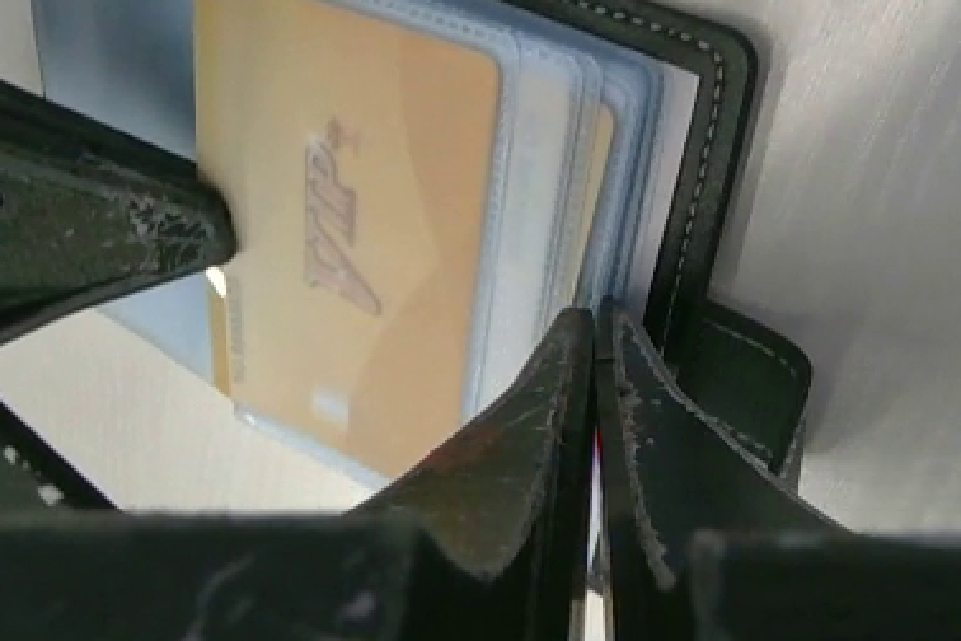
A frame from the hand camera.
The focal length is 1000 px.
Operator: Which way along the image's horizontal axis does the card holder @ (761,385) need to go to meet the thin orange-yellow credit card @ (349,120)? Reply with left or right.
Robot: left
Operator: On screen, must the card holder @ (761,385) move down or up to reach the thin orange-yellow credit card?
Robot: up
